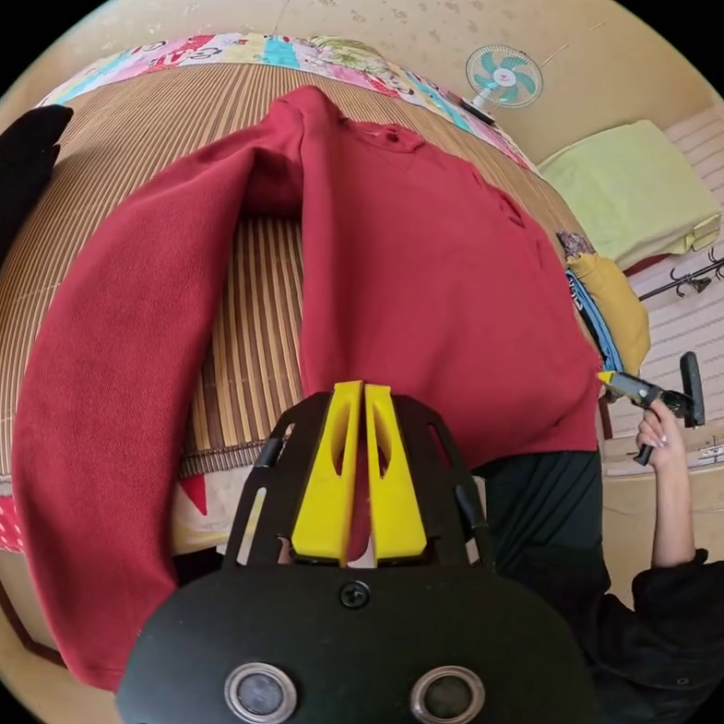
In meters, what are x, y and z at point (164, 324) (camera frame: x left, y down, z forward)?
(0.110, -0.024, 0.121)

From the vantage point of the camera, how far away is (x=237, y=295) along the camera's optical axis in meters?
0.17

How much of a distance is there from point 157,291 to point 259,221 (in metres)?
0.11

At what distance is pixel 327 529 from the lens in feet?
0.20

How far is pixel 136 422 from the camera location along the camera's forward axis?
10.2 centimetres

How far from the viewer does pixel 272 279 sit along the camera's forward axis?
0.18 metres

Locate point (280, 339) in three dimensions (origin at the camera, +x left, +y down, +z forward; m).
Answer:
(0.054, -0.015, 0.169)

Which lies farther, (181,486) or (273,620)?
(181,486)

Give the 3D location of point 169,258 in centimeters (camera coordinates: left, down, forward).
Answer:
(11.2, -6.3, 12.3)

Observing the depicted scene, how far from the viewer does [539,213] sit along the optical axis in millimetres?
583

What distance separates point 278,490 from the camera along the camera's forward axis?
0.232ft

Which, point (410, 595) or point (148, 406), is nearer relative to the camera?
point (410, 595)

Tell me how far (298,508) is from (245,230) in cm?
20.7

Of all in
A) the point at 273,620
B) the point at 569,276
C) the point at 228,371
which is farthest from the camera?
the point at 569,276

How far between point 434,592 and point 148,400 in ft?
0.48

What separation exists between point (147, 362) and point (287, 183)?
170 mm

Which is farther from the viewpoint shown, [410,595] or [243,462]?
[243,462]

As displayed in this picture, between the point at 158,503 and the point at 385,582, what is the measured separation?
5.04 inches

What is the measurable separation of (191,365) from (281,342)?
0.199 feet

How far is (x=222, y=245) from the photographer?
0.14m

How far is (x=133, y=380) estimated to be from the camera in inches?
4.18

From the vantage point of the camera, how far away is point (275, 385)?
0.517ft

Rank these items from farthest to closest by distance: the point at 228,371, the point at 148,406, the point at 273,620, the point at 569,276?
1. the point at 569,276
2. the point at 228,371
3. the point at 148,406
4. the point at 273,620
